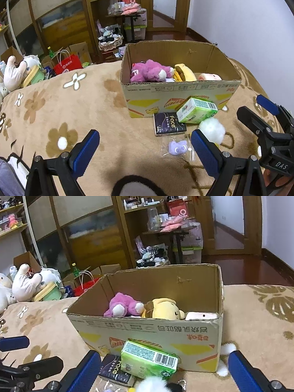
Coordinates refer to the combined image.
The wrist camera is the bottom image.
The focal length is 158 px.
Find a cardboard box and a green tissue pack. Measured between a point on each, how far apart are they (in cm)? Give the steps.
Cardboard box: pixel (155, 331), depth ≈ 18.9 cm
Green tissue pack: pixel (149, 358), depth ≈ 19.7 cm
Offset in the image plane ≈ 3.8 cm
Depth offset = 19.7 - 18.9 = 0.8 cm
Distance = √(offset in the image plane² + depth offset²) = √(3.8² + 0.8²) = 3.9 cm
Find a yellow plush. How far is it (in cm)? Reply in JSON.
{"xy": [163, 312], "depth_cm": 26.8}
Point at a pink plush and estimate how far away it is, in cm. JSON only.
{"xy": [122, 307], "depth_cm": 26.8}
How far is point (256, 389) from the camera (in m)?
0.064
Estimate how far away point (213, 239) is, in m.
1.759
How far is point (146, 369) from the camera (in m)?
0.197
